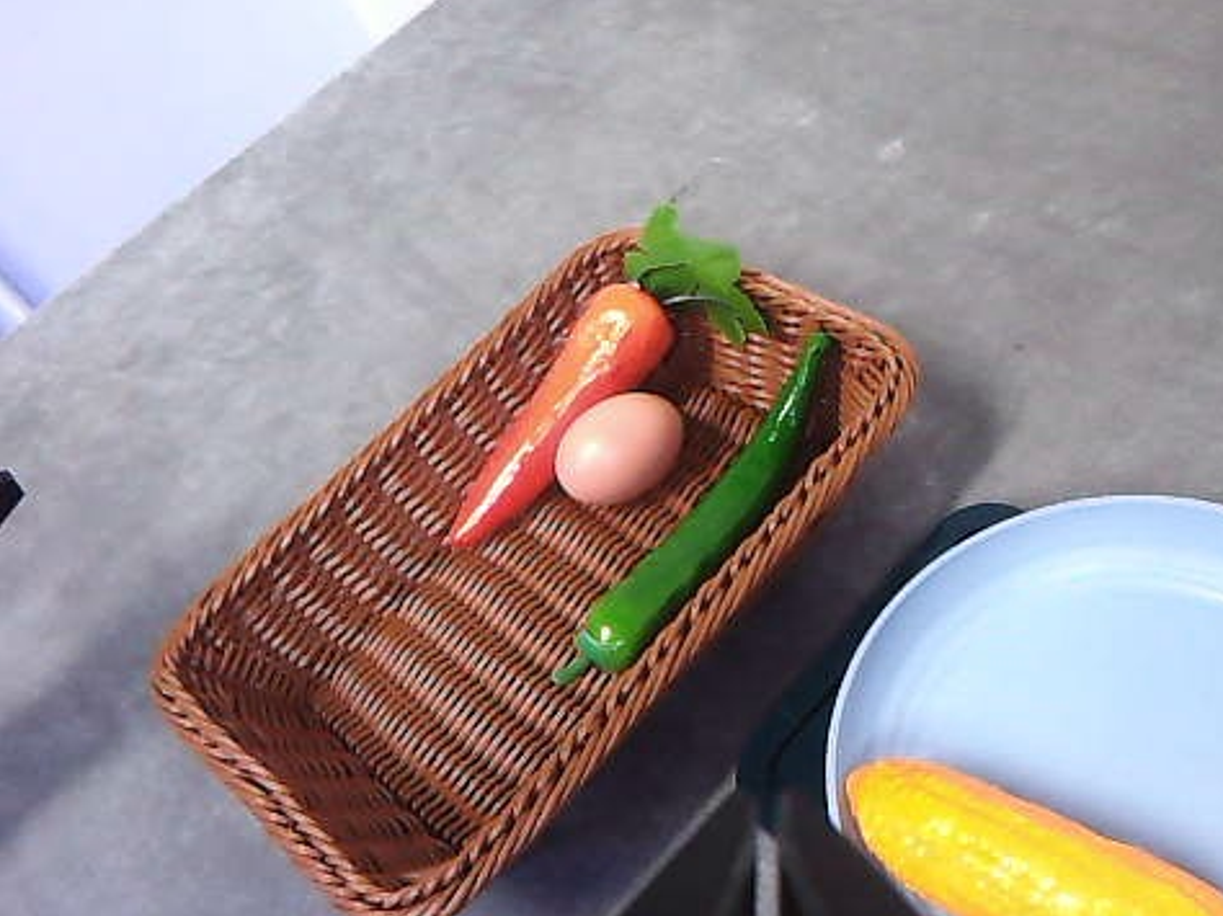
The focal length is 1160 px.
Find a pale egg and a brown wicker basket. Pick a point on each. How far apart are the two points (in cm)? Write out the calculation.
Pale egg: at (620, 447), depth ≈ 49.0 cm
Brown wicker basket: at (305, 677), depth ≈ 50.3 cm
Difference in the image plane ≈ 16.9 cm
Depth difference = 50.3 - 49.0 = 1.3 cm
Total distance = √(difference in the image plane² + depth difference²) = √(16.9² + 1.3²) = 16.9 cm
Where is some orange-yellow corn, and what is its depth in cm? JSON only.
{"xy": [1056, 901], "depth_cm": 34.2}
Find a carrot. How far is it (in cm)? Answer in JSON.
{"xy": [556, 411], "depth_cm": 50.7}
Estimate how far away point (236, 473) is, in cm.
61.6
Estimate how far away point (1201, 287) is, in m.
0.516
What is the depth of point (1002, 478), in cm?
48.6
